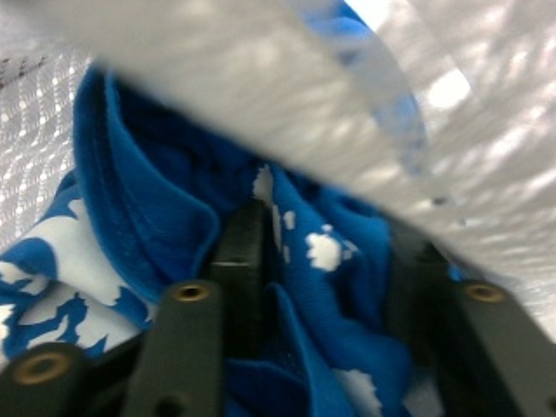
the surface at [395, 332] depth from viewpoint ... 0.072 m.
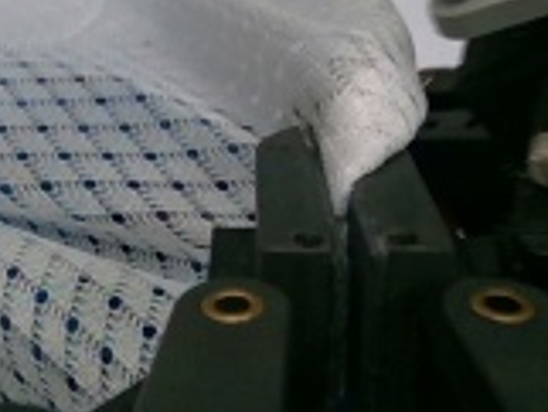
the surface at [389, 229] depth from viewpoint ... 0.081 m.
